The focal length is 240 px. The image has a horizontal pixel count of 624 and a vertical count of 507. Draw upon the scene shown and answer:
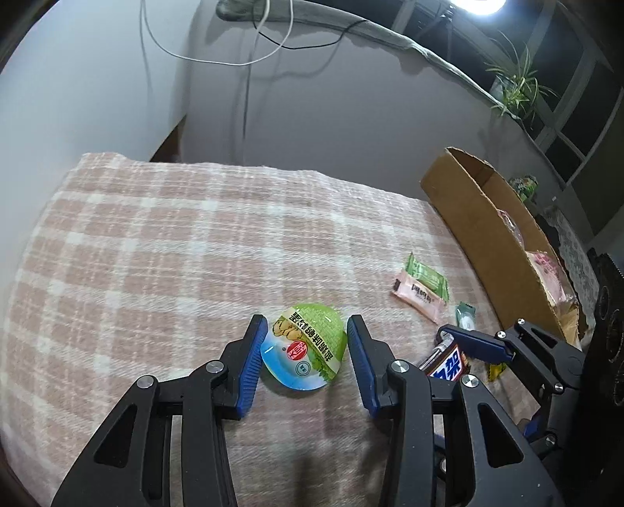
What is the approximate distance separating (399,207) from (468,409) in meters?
0.198

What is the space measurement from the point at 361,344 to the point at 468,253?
0.618 feet

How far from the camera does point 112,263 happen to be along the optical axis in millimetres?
107

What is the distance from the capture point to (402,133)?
1.818 feet

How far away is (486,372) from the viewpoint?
14.2 cm

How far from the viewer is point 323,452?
88 mm

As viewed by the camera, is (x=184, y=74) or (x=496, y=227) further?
(x=184, y=74)

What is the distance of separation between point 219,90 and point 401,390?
1.982 feet

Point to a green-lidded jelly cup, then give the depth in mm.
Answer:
(306,347), 101 mm

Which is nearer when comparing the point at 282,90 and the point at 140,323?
the point at 140,323

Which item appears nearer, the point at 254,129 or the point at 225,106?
the point at 225,106

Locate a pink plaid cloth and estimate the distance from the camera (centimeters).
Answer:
(175, 242), 12.9 centimeters

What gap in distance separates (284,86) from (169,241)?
0.486 meters

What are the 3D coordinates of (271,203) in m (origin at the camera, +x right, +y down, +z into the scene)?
(-0.029, -0.036, 0.170)

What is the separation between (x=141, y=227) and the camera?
126mm

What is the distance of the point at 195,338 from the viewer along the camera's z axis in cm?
10.4

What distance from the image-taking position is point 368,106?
493 millimetres

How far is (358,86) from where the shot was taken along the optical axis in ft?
1.478

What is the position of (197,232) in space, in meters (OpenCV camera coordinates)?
(-0.071, -0.013, 0.138)
